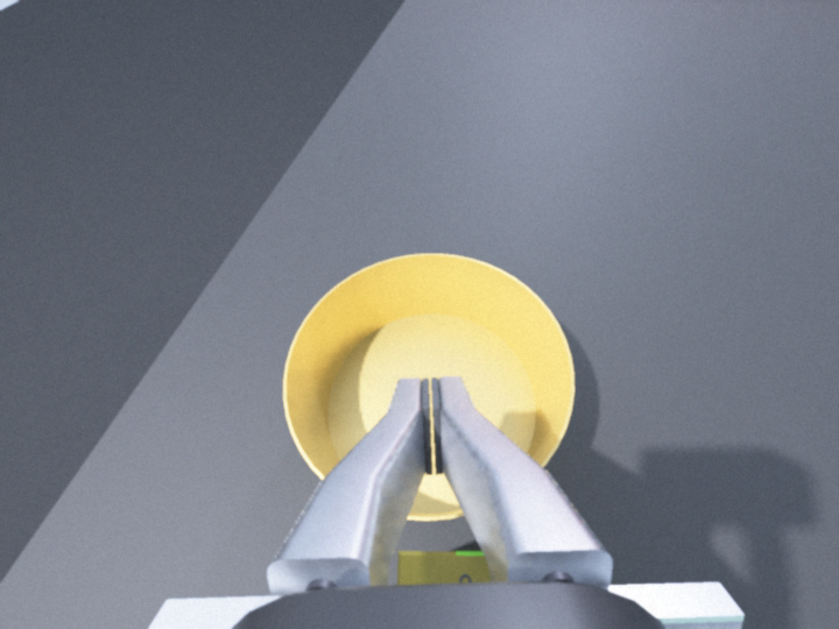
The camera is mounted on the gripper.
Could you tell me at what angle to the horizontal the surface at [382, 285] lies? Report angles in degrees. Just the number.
82
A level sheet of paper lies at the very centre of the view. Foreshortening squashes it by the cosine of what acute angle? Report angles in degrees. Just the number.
34
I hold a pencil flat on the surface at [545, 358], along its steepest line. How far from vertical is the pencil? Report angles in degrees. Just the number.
8
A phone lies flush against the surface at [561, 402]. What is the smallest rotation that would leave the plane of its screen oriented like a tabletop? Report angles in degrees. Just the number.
82
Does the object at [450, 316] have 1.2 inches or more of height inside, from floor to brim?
yes
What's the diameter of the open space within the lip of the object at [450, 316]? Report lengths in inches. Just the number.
5.0
